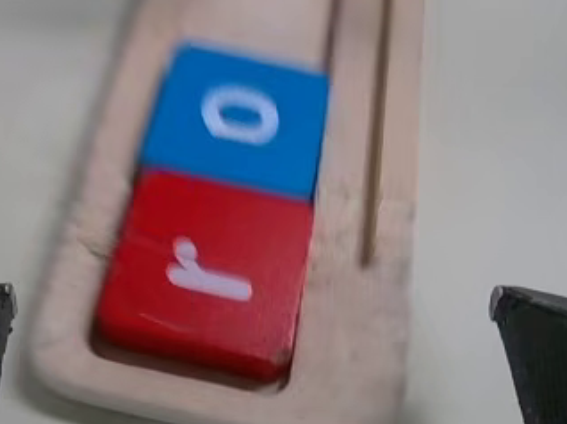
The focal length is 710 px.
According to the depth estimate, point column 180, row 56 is 13.9 cm from the camera.
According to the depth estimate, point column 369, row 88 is 14.8 cm from the camera.
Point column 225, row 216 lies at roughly 12.1 cm from the camera.
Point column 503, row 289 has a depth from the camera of 10.4 cm.
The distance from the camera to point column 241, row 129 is 13.2 cm.
